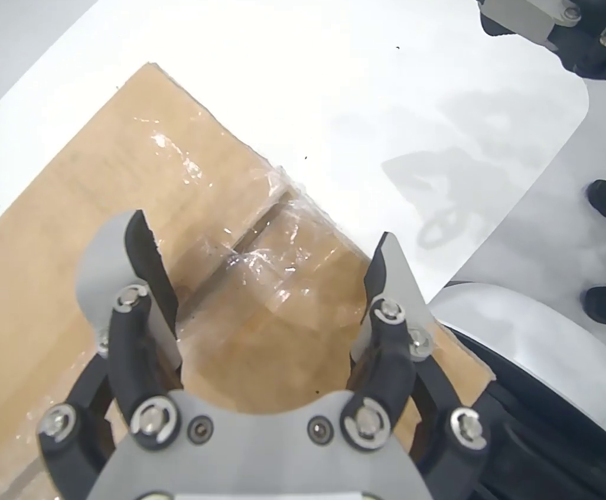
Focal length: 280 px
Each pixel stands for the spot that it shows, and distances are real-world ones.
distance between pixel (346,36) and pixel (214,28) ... 17.1 cm
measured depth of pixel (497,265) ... 92.7 cm
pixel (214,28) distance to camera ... 33.3 cm
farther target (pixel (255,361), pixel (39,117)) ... Pixel (39,117)
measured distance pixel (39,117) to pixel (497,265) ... 115.1 cm
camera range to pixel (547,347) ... 55.2 cm
